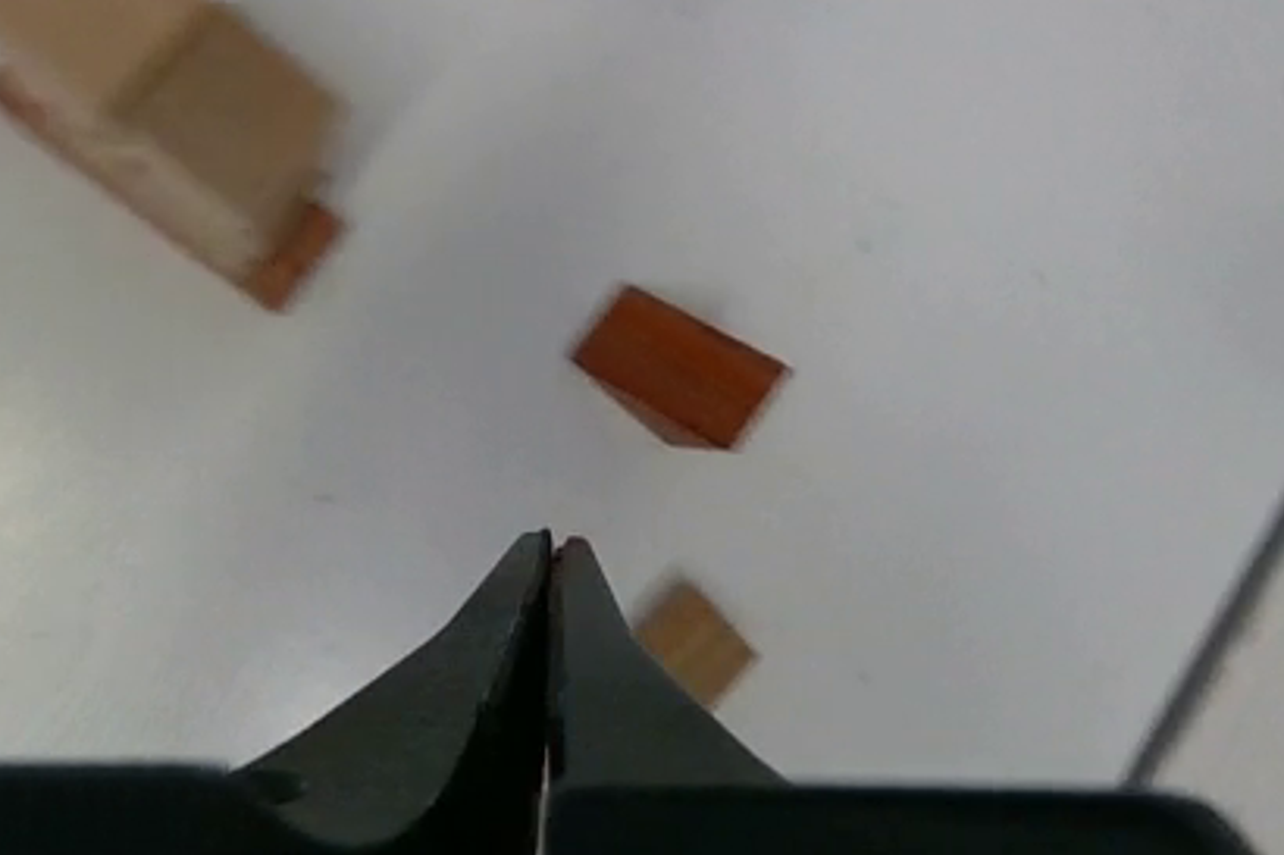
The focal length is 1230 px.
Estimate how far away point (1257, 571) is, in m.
0.449
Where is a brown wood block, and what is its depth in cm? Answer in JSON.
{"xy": [674, 371], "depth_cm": 34.8}
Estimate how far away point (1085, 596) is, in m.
0.422
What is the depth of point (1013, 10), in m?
0.411
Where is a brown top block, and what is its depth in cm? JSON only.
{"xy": [82, 4], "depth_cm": 21.6}
